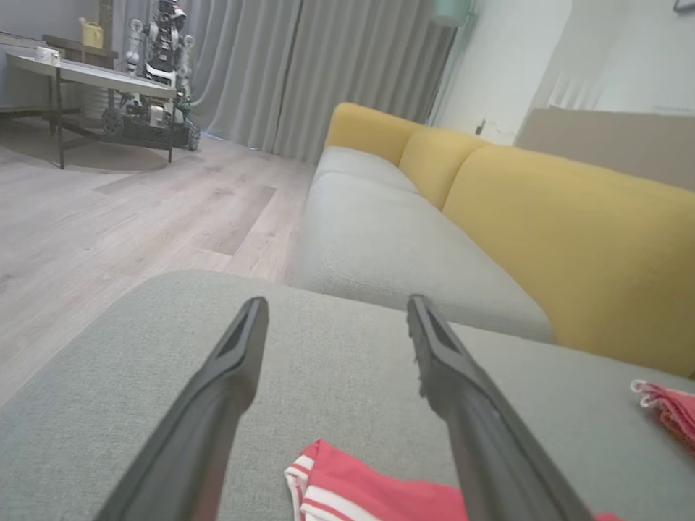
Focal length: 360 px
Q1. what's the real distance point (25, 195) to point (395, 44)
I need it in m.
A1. 3.09 m

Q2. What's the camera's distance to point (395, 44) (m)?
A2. 3.19 m

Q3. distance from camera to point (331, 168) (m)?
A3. 1.75 m

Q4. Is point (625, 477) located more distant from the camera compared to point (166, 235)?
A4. Nope

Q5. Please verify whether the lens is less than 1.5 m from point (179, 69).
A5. Nope

